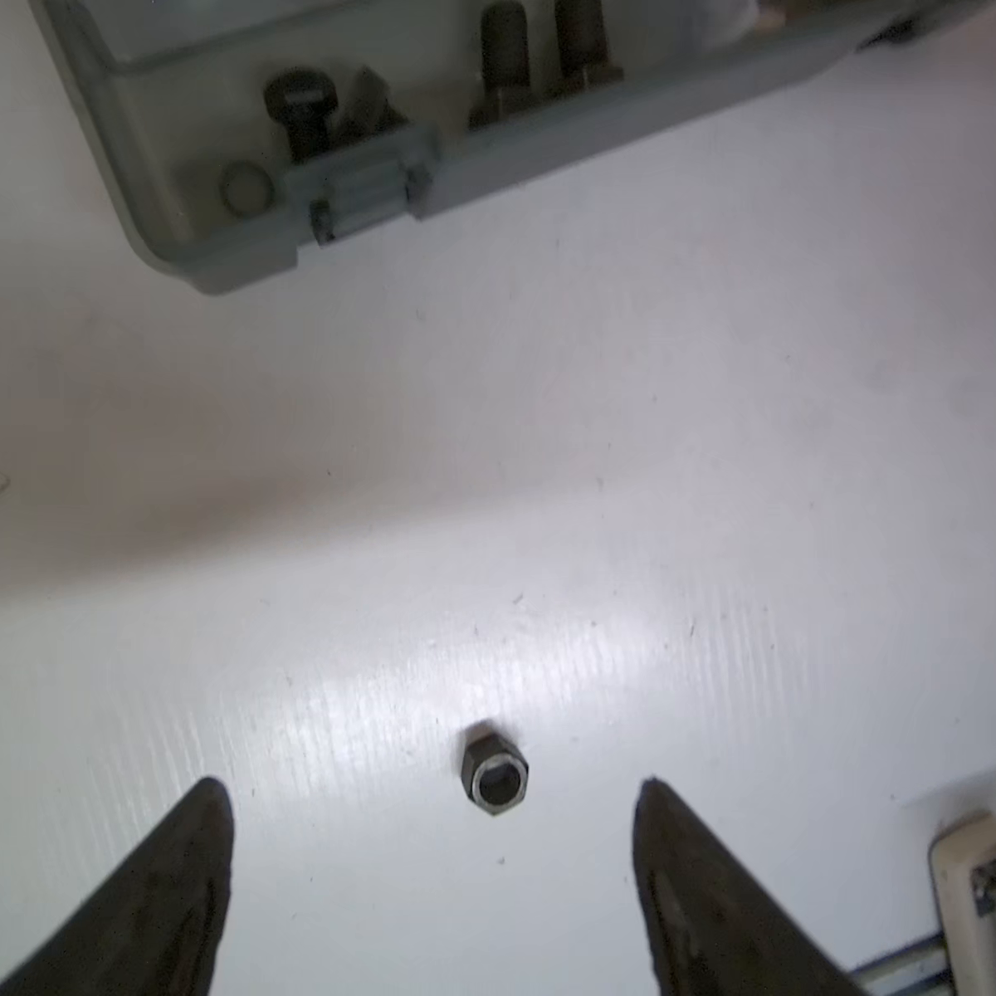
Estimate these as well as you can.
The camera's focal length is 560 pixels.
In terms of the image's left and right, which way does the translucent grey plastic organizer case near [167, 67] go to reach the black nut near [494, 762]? Right
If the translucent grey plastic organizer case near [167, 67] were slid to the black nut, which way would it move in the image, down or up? Down
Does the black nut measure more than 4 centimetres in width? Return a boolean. False
